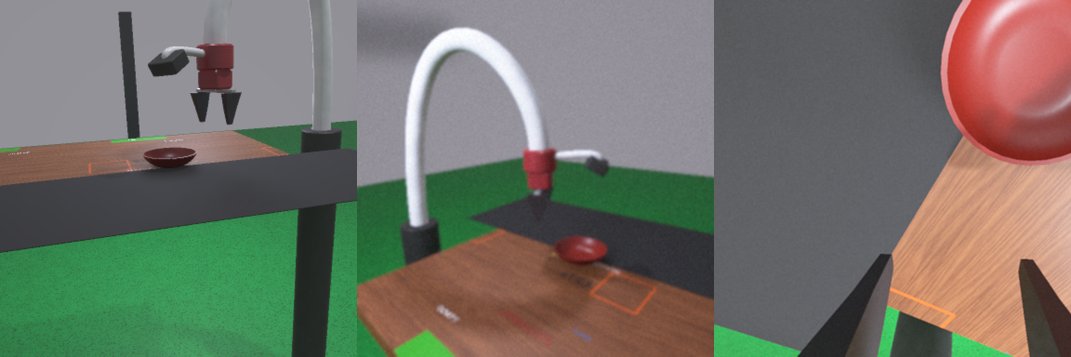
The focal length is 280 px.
The distance between the lens and the spot at [756, 66] is 18.2 cm.
The spot at [864, 121] sits 18.4 cm from the camera.
The z-distance from the camera to the bowl at [1046, 73] is 14.0 cm.
